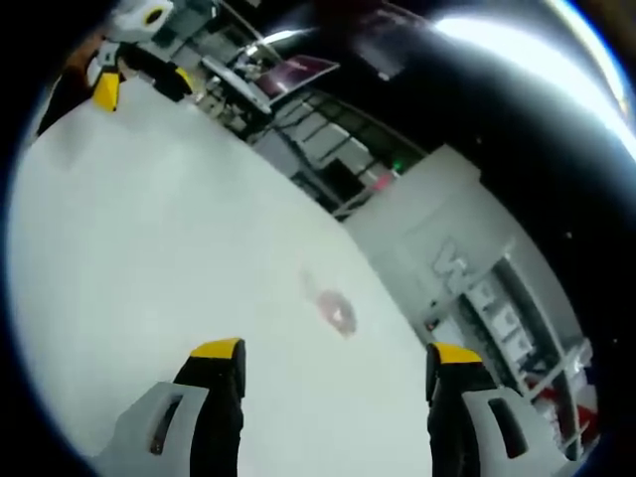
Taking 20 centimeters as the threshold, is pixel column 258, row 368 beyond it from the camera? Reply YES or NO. NO.
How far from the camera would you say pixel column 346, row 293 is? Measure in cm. 48.7
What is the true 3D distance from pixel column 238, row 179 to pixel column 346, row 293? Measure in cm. 35.1
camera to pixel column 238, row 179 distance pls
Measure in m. 0.389
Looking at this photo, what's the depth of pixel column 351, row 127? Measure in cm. 408.9
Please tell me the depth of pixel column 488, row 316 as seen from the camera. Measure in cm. 161.9
